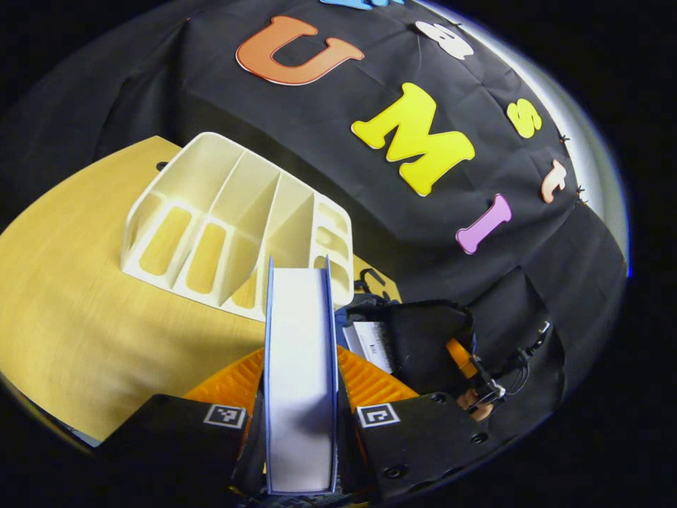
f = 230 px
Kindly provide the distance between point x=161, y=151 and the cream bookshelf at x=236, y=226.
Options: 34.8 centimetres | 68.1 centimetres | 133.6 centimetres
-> 34.8 centimetres
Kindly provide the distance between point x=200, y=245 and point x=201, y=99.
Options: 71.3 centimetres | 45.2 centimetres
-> 45.2 centimetres
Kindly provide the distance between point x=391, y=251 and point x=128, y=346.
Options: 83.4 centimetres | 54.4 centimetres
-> 83.4 centimetres
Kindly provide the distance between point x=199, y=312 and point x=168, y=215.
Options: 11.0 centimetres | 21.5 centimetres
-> 21.5 centimetres
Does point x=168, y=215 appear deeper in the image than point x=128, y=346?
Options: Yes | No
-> Yes
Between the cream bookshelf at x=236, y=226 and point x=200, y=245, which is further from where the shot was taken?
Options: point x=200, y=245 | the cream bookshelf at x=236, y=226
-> the cream bookshelf at x=236, y=226
